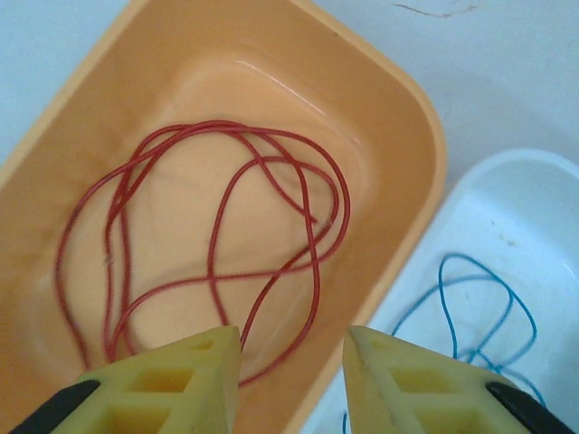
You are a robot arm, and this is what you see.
Relative to the camera, the spot at pixel (562, 404) sits at a depth of twenty-two centimetres.
Relative to the camera, the spot at pixel (441, 207) sits at a depth of seventeen centimetres.
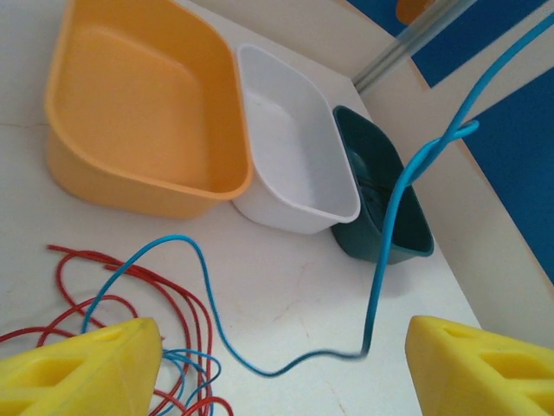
Relative to the camera, the spot at pixel (456, 385) sits at a depth of seven centimetres.
Relative to the camera, the spot at pixel (364, 211) sits at a depth of forty-one centimetres.
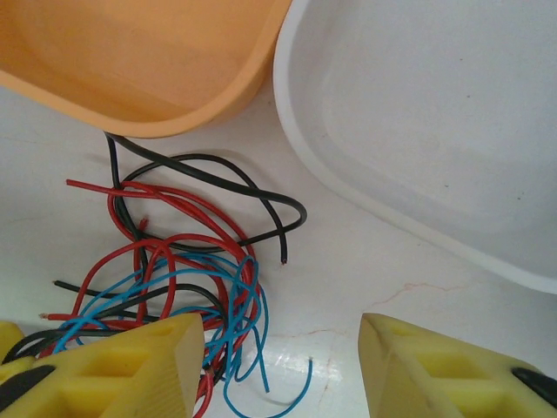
Relative to the camera, the spot at pixel (343, 218) sits at a depth of nineteen centimetres.
Relative to the camera, the spot at pixel (287, 299) sits at a depth of twenty centimetres.
